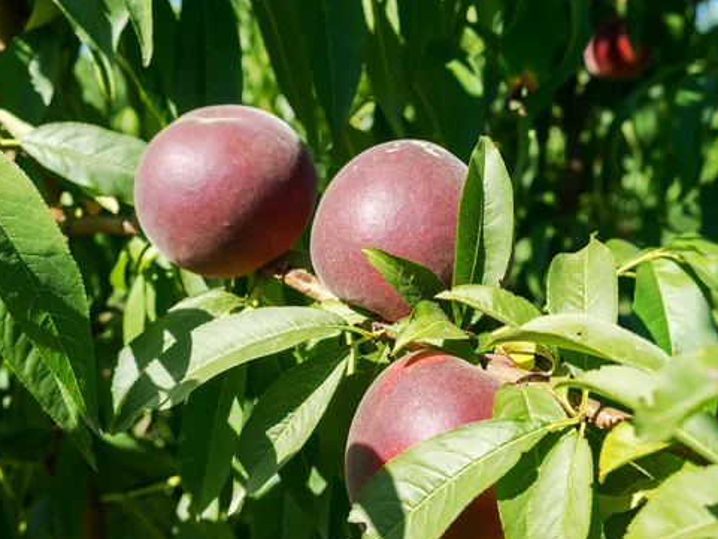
the ripe peach at pixel (226, 190) width across (mm) = 71
the green leaf at pixel (217, 353) or the ripe peach at pixel (226, 190) in front = green leaf
